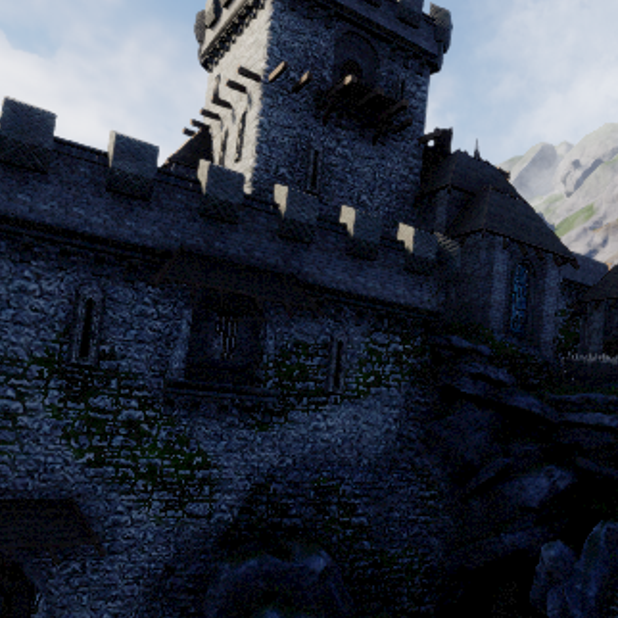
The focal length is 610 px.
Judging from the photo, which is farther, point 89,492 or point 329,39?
point 329,39

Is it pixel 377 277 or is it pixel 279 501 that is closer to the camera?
pixel 279 501

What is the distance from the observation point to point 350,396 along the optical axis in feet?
84.9

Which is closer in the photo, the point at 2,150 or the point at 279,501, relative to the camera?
the point at 2,150

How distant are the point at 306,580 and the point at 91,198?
1470cm

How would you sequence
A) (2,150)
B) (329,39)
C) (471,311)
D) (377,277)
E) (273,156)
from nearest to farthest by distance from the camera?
(2,150)
(377,277)
(471,311)
(273,156)
(329,39)

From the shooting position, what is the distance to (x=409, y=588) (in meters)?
24.9

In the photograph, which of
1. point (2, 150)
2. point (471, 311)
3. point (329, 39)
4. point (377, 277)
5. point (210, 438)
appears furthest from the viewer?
point (329, 39)

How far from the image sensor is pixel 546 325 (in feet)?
102

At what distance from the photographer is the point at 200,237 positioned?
2341cm

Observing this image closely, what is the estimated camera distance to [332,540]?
78.9ft

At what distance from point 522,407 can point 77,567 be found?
62.2 ft

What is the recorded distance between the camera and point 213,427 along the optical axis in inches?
915

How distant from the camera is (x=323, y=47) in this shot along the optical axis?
110 feet

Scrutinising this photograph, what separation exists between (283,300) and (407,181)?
15014 millimetres

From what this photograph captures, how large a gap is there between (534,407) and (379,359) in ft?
25.9

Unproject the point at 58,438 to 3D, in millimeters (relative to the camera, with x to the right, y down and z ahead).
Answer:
(-7724, 4231, 21092)

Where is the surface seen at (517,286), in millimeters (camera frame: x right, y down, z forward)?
(11040, -1175, 31172)

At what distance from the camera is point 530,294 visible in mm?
31176

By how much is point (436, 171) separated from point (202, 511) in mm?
23073

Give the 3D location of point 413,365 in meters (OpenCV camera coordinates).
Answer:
(4.85, 2.60, 27.43)

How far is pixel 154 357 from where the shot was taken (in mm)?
22636

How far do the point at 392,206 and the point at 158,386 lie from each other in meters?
17.7
